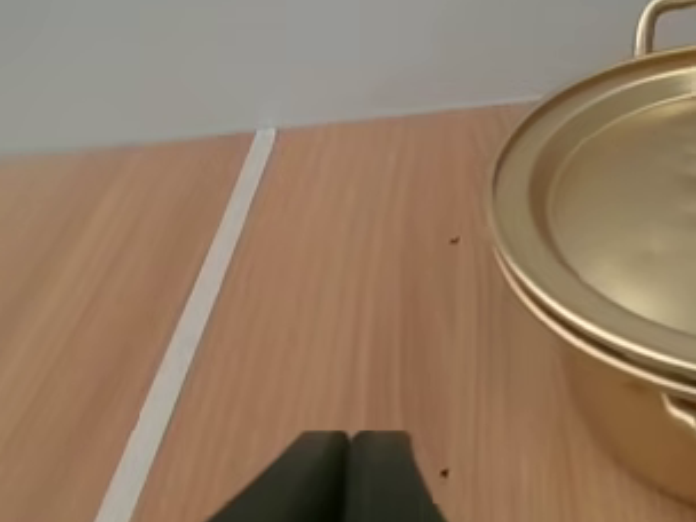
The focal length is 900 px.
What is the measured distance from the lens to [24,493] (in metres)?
0.312

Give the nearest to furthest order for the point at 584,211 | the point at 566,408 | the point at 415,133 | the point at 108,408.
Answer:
the point at 584,211 → the point at 566,408 → the point at 108,408 → the point at 415,133

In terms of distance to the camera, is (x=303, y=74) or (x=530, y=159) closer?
(x=530, y=159)

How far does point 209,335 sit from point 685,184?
0.195 meters

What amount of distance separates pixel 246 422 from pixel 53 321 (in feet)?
0.384

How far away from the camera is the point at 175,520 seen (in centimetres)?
28.8

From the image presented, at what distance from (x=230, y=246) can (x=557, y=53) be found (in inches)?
7.40

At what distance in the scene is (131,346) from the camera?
0.363 meters

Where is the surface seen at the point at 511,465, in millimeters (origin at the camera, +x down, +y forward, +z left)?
(64, 274, -51)

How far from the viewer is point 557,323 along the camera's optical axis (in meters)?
0.221

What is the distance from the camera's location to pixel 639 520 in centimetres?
24.8

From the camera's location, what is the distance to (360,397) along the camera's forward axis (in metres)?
0.313

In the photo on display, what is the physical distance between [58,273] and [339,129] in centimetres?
15.7

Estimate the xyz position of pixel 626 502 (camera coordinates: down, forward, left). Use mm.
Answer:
(71, 254, -81)

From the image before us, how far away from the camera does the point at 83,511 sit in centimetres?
29.9

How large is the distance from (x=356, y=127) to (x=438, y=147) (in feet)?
0.177

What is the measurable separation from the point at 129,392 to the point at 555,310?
183 mm

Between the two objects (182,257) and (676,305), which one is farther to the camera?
(182,257)

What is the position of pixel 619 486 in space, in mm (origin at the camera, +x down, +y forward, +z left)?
(67, 258, -81)

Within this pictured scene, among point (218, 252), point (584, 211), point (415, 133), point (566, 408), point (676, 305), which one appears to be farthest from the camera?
point (415, 133)

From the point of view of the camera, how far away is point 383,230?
391 mm

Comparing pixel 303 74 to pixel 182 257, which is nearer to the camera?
pixel 182 257

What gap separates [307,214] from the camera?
41.4 cm
